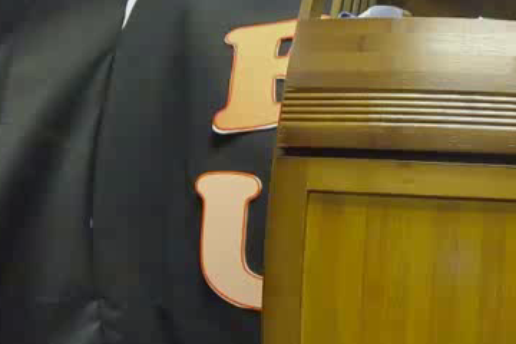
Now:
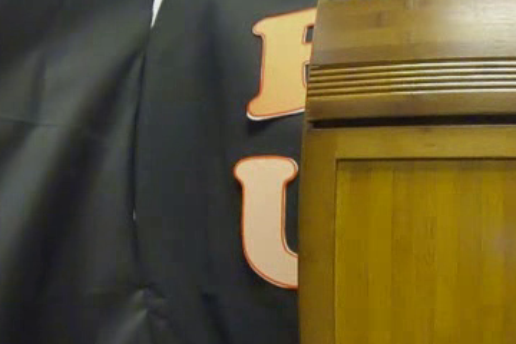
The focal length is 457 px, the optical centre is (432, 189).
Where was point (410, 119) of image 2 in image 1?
[388, 153]
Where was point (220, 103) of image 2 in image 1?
[185, 113]
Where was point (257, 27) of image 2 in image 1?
[229, 37]
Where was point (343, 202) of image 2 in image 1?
[312, 235]
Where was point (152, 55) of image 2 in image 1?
[121, 57]
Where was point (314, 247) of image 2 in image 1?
[281, 279]
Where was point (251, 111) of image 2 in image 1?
[217, 123]
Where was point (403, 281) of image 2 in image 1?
[373, 321]
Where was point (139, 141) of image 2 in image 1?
[103, 146]
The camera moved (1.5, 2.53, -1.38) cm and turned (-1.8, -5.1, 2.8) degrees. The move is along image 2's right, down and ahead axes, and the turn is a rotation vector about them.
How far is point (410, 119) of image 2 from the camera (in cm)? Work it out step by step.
Same point in image 1: (388, 153)
Lens distortion: too large to triangulate
Estimated depth ≈ 41.4 cm
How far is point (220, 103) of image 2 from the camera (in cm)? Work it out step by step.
Same point in image 1: (185, 113)
Lens distortion: too large to triangulate
Estimated depth ≈ 95.5 cm
